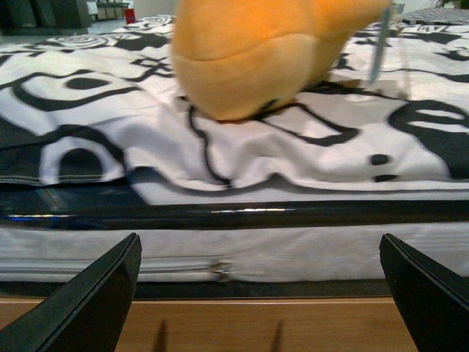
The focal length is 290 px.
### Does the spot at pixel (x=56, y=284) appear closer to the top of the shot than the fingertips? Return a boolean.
False

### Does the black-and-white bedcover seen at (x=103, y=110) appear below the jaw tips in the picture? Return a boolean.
False

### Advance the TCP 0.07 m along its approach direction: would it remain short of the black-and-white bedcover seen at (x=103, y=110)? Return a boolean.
True

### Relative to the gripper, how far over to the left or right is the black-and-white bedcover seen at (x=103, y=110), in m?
0.104 m to the left

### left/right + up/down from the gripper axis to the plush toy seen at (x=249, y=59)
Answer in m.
0.001 m to the right, 0.042 m up

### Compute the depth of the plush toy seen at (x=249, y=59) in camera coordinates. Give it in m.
0.186 m

